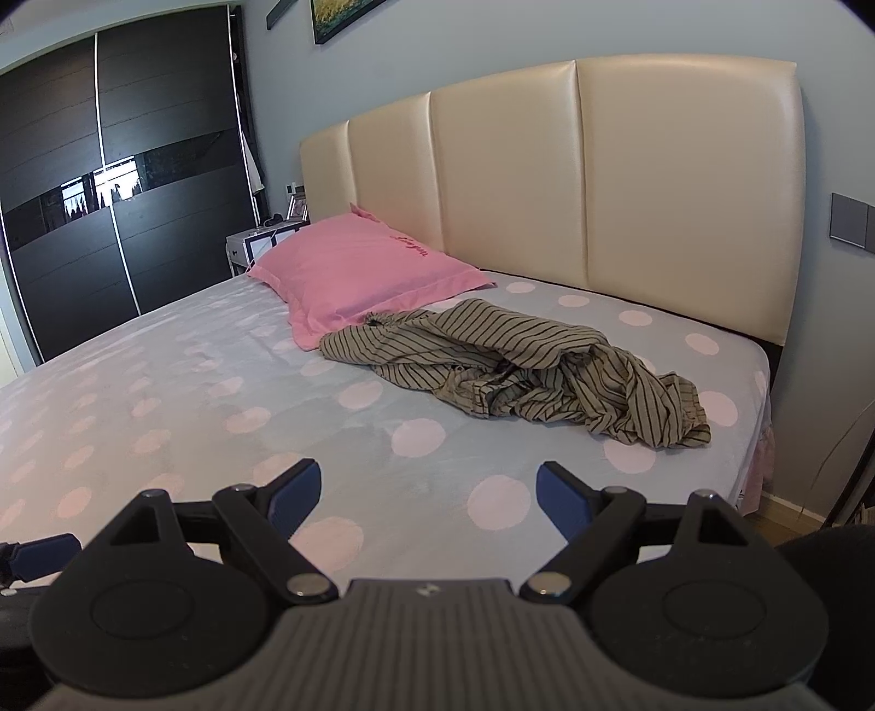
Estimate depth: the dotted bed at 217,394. Looks like 67.2 cm.
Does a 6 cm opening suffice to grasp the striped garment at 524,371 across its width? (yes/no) No.
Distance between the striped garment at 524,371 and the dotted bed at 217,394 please Looks like 53.1 cm.
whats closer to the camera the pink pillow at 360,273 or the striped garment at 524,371 The striped garment, by the look of it.
